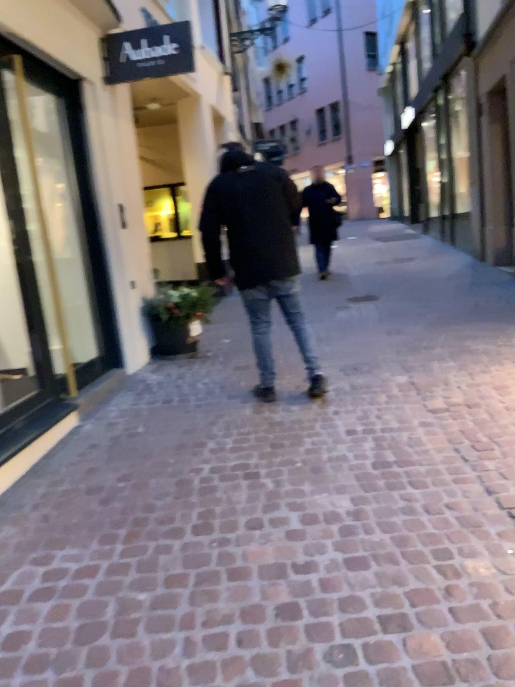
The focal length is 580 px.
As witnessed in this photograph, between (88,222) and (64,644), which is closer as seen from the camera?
(64,644)

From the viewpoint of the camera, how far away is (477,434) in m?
3.07

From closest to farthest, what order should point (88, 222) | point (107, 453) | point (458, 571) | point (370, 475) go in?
point (458, 571) → point (370, 475) → point (107, 453) → point (88, 222)

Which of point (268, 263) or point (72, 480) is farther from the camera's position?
point (268, 263)

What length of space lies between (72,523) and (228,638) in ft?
3.28

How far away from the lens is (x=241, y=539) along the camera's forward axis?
2.26m

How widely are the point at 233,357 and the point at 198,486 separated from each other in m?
2.30

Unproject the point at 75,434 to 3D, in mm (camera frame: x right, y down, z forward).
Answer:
(-1087, 592, 3457)

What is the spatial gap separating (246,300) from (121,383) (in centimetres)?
131

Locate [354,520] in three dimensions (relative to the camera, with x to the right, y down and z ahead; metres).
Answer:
(0.40, 0.75, 2.33)

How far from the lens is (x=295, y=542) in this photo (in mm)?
2215

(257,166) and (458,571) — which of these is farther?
(257,166)

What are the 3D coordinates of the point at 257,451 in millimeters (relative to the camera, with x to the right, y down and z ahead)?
(6, 609, 3055)

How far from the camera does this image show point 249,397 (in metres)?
3.93

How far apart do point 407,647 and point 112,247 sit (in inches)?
147

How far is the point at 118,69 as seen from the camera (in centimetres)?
457

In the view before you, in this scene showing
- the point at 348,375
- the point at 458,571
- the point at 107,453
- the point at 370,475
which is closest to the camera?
the point at 458,571

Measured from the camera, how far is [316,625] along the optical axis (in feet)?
5.84

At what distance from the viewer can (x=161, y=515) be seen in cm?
247

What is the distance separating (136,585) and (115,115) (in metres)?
3.92

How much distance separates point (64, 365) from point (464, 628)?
9.53 ft

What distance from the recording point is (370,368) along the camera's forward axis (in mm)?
4305

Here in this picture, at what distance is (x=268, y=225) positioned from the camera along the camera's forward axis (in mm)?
3502
